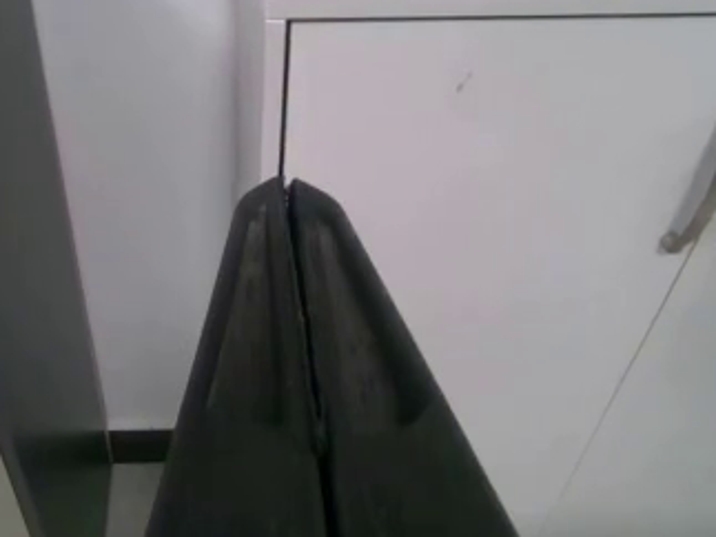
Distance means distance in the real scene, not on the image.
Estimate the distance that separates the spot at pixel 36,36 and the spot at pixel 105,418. 20.8in
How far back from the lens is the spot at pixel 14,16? 19.6in
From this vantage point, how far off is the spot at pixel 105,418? 36.0in
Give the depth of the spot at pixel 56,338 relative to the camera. 25.3in
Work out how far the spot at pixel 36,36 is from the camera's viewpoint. 22.1in
